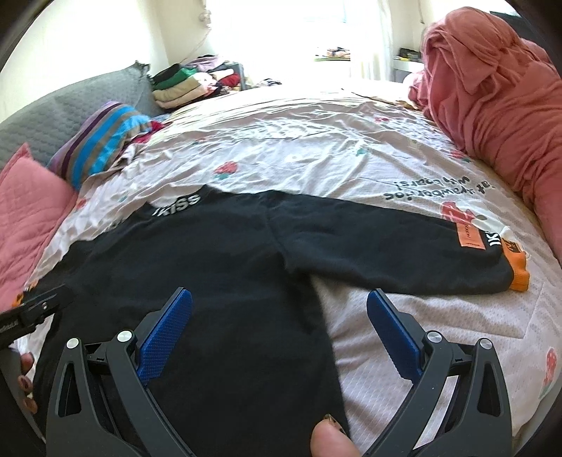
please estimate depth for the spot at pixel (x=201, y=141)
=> 23.4 inches
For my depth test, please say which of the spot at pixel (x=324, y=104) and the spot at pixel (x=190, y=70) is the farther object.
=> the spot at pixel (x=190, y=70)
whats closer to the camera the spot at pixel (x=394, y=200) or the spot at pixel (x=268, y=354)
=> the spot at pixel (x=268, y=354)
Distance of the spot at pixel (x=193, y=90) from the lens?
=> 57.0 inches
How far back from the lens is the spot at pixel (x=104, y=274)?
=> 10.1 inches
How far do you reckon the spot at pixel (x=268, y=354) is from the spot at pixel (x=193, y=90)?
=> 77.6 inches
